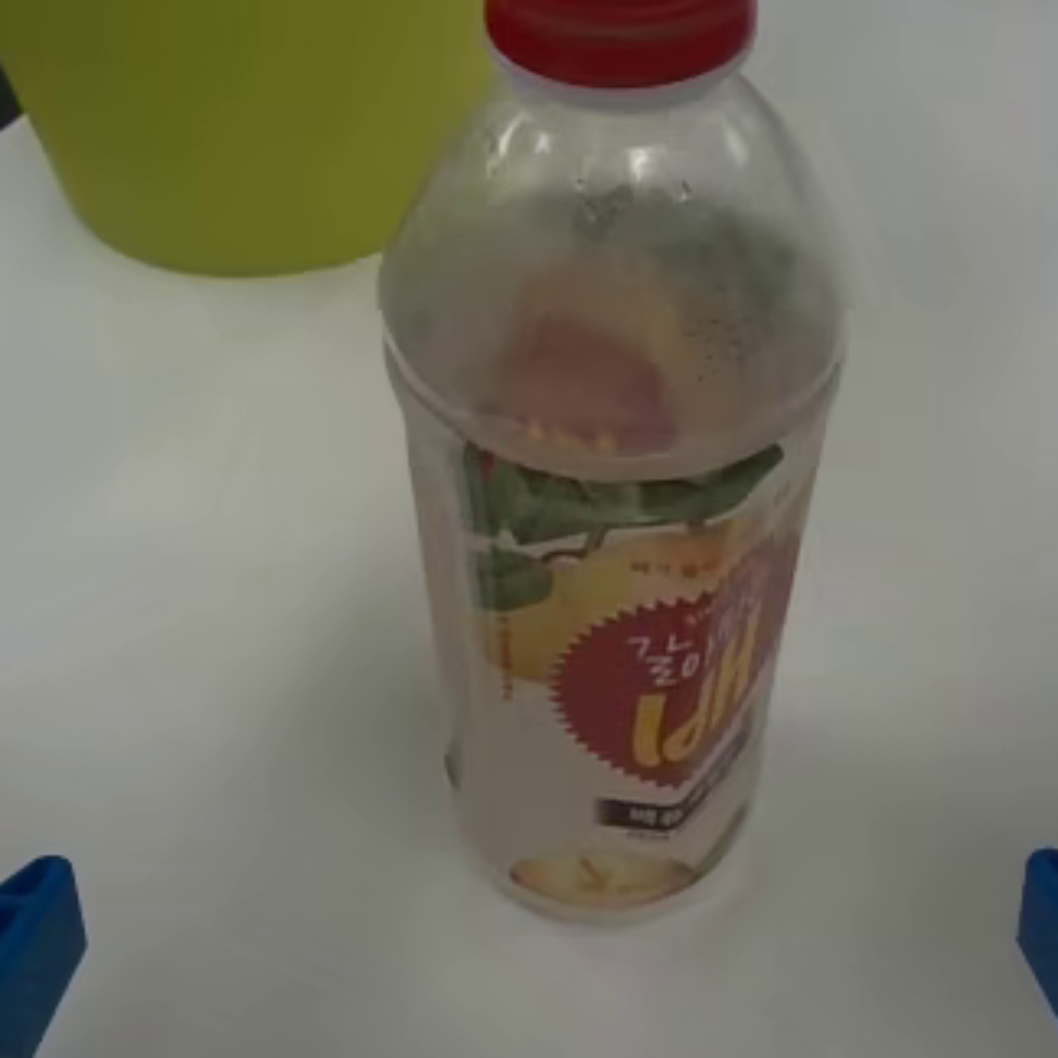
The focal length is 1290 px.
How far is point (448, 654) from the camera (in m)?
0.23
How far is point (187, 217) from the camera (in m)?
0.40
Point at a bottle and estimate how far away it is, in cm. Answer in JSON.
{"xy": [615, 347], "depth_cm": 15.8}
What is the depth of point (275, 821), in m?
0.29
